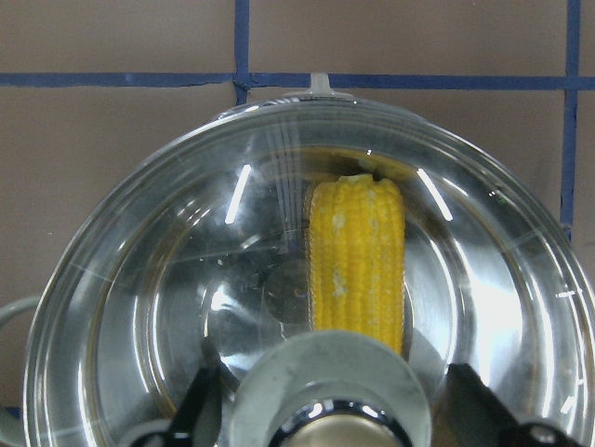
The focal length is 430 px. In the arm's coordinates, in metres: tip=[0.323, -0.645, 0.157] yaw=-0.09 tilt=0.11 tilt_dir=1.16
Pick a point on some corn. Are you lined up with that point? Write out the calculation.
Corn: at (356, 233)
Going straight down, the gripper lands at: (332, 382)
Gap right in the picture ≈ 0.018 m
Gap up in the picture ≈ 0.054 m
Picture right, in the arm's axes = (cos(yaw), sin(yaw)) = (cos(-0.09), sin(-0.09)) = (0.996, -0.090)
Picture up, in the arm's axes = (-sin(yaw), cos(yaw)) = (0.090, 0.996)
Move = gap right · picture right + gap up · picture up = 0.018 · (0.996, -0.090) + 0.054 · (0.090, 0.996) = (0.023, 0.052) m
Goal = tip + move = (0.323, -0.645) + (0.023, 0.052) = (0.346, -0.593) m
Distance to move = √(0.023² + 0.052²) = 0.057 m
Lined up (within 0.02 m)? 0.057 ≥ 0.02, so no
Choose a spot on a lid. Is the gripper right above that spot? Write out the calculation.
Lid: at (192, 253)
Going straight down, the gripper lands at: (332, 382)
Gap right in the picture ≈ -0.072 m
Gap up in the picture ≈ 0.043 m
Picture right, in the arm's axes = (cos(yaw), sin(yaw)) = (cos(-0.09), sin(-0.09)) = (0.996, -0.090)
Picture up, in the arm's axes = (-sin(yaw), cos(yaw)) = (0.090, 0.996)
Move = gap right · picture right + gap up · picture up = -0.072 · (0.996, -0.090) + 0.043 · (0.090, 0.996) = (-0.068, 0.049) m
Goal = tip + move = (0.323, -0.645) + (-0.068, 0.049) = (0.255, -0.596) m
Distance to move = √((-0.068)² + 0.049²) = 0.084 m
Lined up (within 0.02 m)? 0.084 ≥ 0.02, so no
